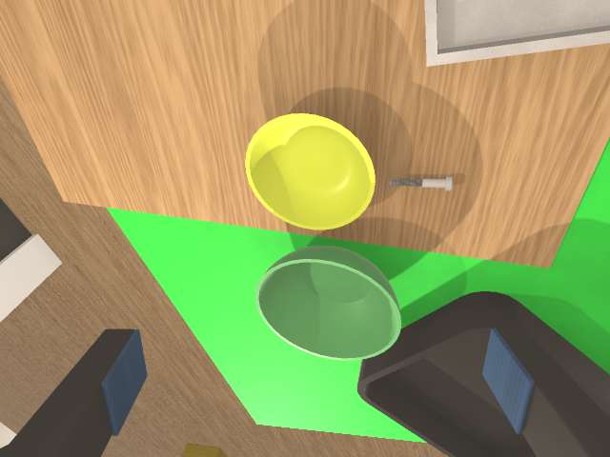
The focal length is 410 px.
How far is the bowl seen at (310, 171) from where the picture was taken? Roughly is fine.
~29 cm.
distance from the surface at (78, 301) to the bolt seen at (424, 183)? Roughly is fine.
~240 cm.
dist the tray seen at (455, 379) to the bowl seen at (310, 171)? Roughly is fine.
~26 cm.
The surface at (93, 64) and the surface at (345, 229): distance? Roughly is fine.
~22 cm.
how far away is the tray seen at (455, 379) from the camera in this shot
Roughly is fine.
~40 cm.
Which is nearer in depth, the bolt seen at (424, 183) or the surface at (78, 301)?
The bolt seen at (424, 183).
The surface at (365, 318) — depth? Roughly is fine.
~35 cm.
